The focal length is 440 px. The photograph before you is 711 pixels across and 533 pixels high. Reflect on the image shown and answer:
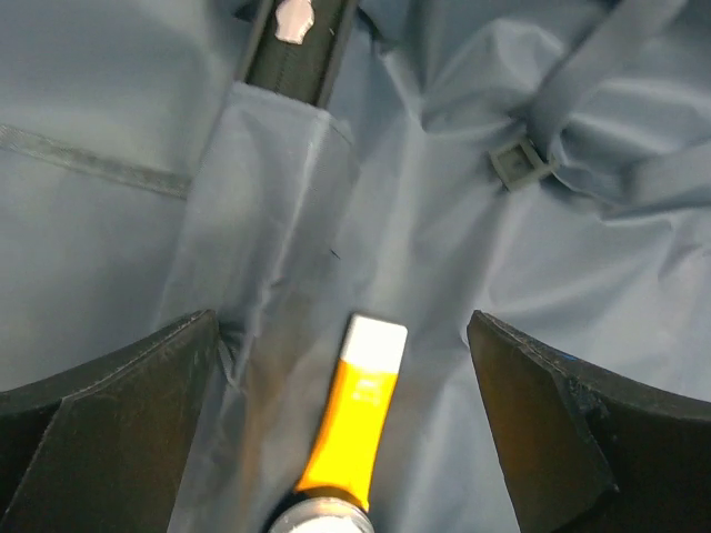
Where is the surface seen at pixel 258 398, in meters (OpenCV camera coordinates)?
(-0.034, 0.049, 0.166)

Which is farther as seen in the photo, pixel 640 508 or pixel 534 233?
pixel 534 233

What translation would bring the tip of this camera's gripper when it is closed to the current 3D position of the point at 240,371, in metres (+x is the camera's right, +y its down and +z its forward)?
(-0.034, 0.016, -0.003)

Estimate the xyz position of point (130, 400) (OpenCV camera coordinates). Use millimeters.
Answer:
(-46, 27, 91)

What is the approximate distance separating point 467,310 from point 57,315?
0.222m

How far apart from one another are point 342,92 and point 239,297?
0.124 meters

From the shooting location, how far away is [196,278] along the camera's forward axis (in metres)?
0.147

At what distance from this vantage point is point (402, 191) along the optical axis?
25.4 centimetres

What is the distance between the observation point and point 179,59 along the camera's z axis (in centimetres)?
22.6

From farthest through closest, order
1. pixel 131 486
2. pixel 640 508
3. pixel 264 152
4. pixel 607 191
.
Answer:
pixel 607 191, pixel 264 152, pixel 131 486, pixel 640 508

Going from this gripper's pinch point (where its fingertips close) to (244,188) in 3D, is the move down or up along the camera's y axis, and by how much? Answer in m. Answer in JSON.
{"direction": "up", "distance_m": 0.045}

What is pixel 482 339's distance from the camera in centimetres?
13.7

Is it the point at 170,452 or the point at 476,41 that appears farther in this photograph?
the point at 476,41

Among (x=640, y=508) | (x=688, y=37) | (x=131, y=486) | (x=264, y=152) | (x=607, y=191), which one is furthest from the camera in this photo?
(x=607, y=191)

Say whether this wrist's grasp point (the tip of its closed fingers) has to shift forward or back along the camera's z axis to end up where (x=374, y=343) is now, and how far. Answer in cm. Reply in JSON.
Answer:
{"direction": "forward", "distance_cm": 10.2}

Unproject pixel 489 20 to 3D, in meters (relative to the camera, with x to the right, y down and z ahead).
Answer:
(0.073, -0.127, 0.220)

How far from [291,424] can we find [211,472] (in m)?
0.093

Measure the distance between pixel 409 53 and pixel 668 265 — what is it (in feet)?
0.702

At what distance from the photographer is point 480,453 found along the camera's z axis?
0.263 m

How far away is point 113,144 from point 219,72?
6.7 centimetres

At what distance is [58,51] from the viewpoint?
220mm

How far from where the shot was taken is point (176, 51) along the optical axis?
22.5 centimetres

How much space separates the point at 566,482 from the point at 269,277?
0.099 meters

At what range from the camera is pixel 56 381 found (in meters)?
0.084

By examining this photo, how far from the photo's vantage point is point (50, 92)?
221 millimetres

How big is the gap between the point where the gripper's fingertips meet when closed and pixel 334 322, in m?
0.101

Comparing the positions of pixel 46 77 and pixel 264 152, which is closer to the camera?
pixel 264 152
